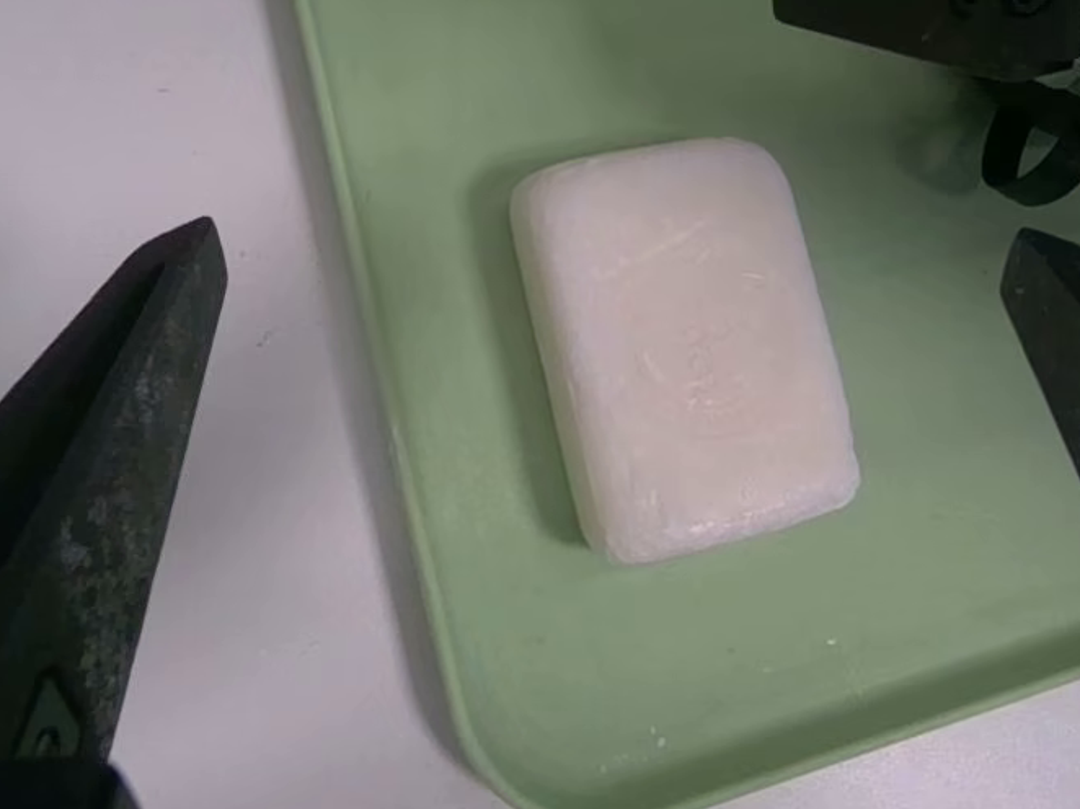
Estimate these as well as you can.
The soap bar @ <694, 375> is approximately 6.2 centimetres in width.
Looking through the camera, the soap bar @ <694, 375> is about 21.9 centimetres away.
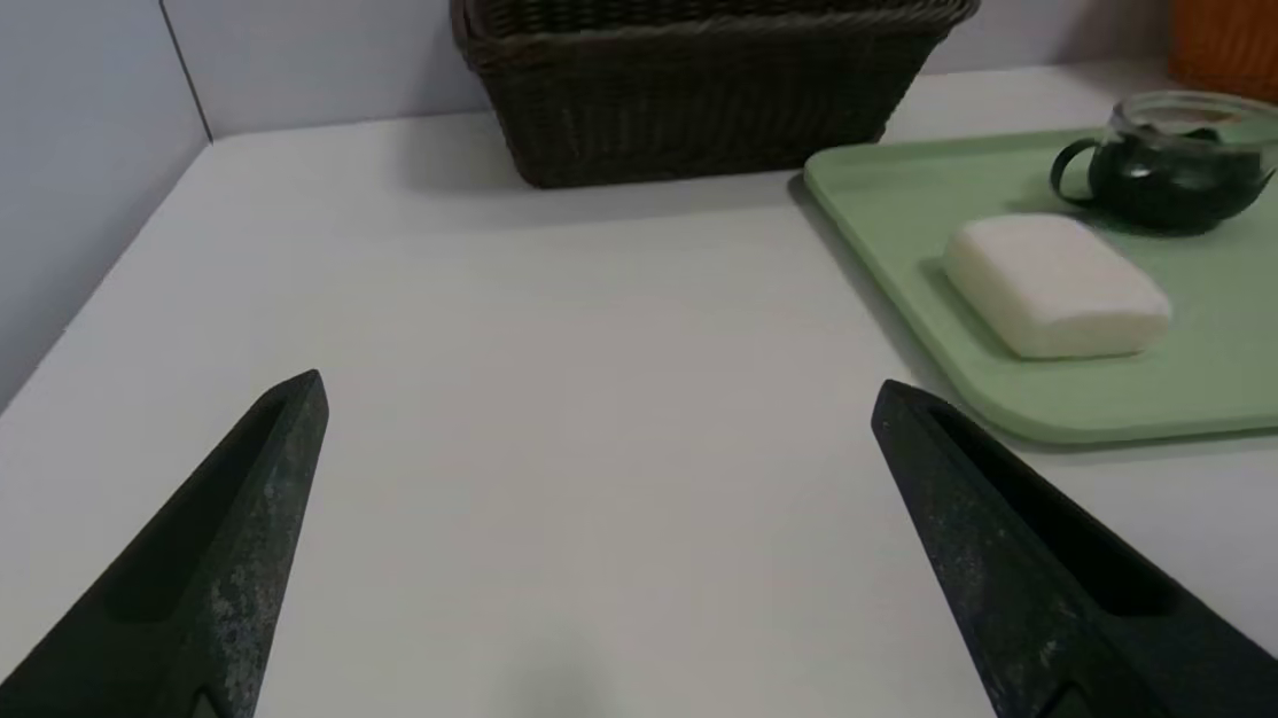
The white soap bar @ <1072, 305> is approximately 8.5 centimetres in width.
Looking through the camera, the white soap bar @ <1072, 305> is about 29.1 centimetres away.
